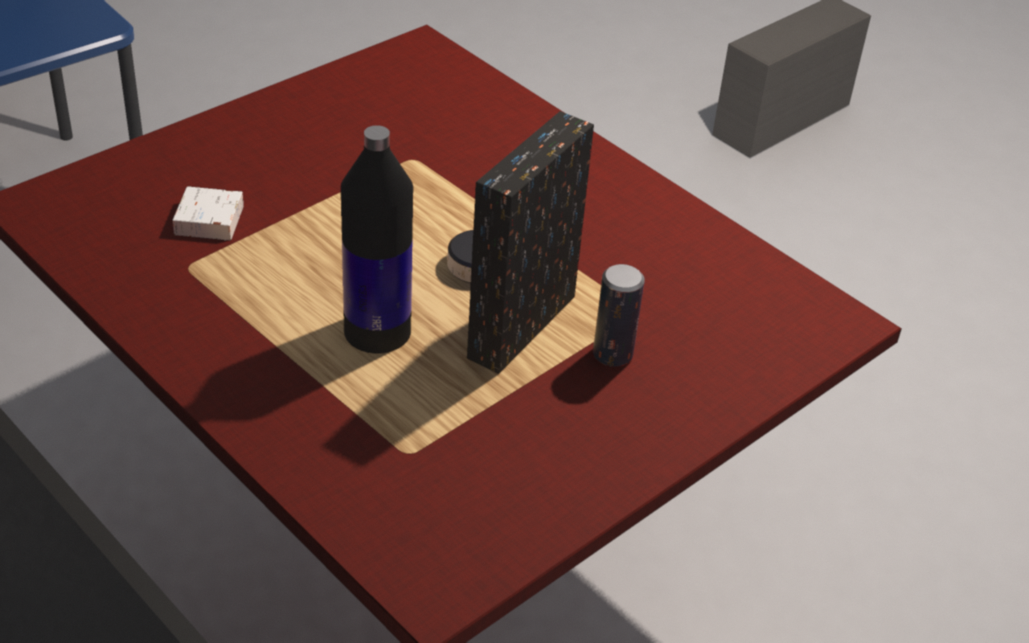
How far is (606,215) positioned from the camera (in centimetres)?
214.2

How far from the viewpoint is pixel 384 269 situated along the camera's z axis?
1799 millimetres

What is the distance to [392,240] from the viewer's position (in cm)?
177.5

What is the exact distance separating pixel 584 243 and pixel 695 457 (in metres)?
0.43

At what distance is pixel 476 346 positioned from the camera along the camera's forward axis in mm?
1868

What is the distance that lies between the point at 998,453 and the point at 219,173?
5.030ft

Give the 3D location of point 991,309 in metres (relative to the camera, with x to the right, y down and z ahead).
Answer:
(0.997, -0.026, 3.063)

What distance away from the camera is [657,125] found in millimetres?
3512

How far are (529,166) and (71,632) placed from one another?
2.531 ft

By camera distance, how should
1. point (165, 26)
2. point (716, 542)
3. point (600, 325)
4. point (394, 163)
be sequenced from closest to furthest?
point (394, 163) < point (600, 325) < point (716, 542) < point (165, 26)

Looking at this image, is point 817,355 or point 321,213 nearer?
point 817,355

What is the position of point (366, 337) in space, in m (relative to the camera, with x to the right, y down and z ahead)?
(-0.190, 0.021, 1.873)

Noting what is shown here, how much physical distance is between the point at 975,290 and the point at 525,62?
126.3cm

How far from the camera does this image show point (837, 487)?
2.65m

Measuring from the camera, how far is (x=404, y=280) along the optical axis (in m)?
1.83

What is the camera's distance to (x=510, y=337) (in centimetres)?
185.8

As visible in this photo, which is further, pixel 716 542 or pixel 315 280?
pixel 716 542
